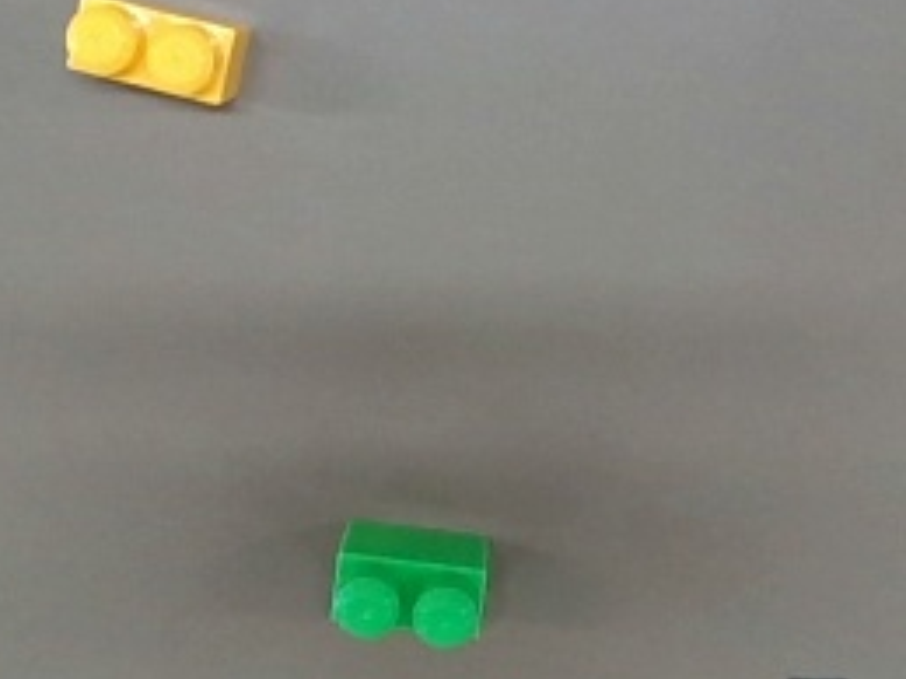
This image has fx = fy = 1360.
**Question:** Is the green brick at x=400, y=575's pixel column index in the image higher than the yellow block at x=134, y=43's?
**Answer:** yes

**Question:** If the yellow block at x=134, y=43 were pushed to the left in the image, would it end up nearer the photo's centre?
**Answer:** no

